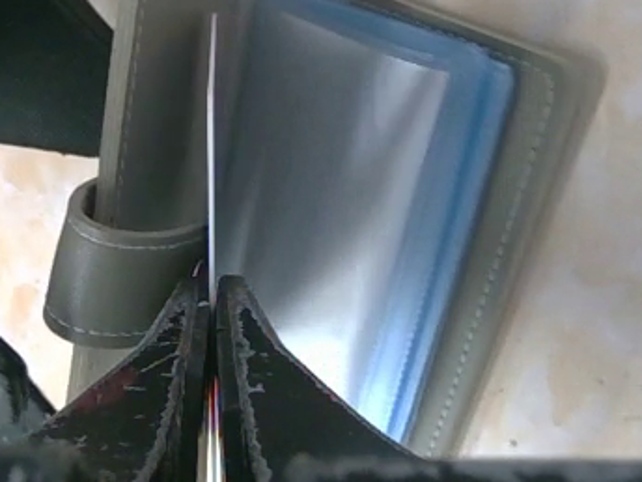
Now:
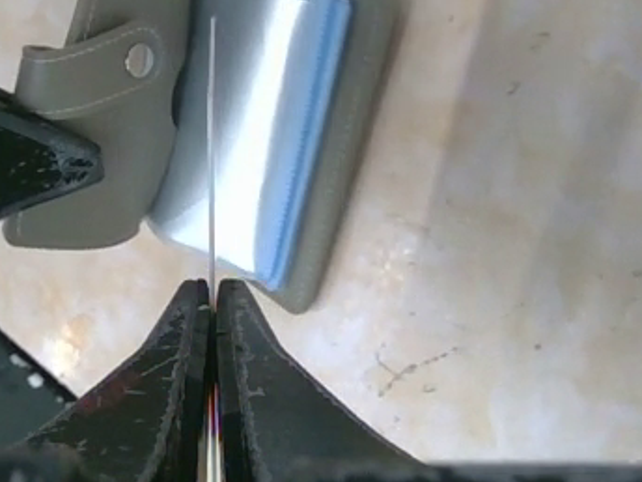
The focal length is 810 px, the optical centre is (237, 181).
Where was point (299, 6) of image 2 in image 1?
moved
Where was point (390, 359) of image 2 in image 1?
hidden
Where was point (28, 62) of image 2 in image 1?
moved
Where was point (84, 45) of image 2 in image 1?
moved
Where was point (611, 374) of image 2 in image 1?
out of view
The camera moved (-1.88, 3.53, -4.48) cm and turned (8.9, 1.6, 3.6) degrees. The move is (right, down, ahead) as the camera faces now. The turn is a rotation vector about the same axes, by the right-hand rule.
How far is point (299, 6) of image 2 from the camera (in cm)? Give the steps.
Match in image 1: it moved, so can't triangulate
Estimated depth ~ 23.0 cm
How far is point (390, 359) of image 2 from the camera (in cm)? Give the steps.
Match in image 1: hidden, so can't triangulate
Estimated depth ~ 24.3 cm
